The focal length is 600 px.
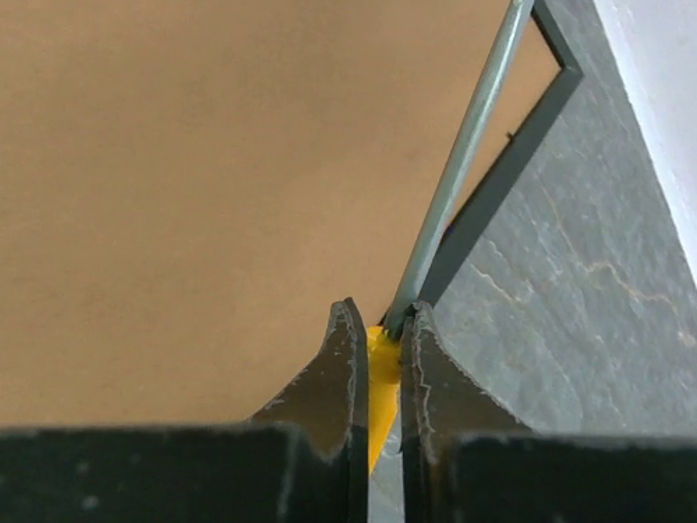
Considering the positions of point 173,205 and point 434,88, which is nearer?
point 173,205

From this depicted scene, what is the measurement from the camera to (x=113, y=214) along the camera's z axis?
22.5 cm

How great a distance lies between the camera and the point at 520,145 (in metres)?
0.377

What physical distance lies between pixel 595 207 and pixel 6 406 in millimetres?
418

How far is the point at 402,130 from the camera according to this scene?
12.61 inches

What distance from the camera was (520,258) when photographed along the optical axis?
15.74 inches

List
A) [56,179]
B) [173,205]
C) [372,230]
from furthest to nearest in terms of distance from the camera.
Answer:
1. [372,230]
2. [173,205]
3. [56,179]

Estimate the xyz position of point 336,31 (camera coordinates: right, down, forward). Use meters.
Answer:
(-0.006, -0.116, 0.301)

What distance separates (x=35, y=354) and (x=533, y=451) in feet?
0.678

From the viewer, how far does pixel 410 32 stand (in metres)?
0.333

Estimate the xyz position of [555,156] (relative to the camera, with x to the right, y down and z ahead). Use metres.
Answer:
(0.156, -0.079, 0.441)

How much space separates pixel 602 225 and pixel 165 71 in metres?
0.364

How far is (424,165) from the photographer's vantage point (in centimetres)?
32.7

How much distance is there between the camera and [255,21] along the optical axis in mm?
272

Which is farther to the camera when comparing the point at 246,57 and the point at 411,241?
the point at 411,241

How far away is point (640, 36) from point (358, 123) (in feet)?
1.202

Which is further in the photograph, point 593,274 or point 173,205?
point 593,274

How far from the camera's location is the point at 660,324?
512mm

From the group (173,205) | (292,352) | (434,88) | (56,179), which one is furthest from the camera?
(434,88)

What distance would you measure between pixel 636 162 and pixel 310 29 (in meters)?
0.364

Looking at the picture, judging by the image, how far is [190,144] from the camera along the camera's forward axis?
246mm

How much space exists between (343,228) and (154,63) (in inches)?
4.22

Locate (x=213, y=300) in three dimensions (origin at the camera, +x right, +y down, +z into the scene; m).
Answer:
(-0.053, 0.015, 0.244)
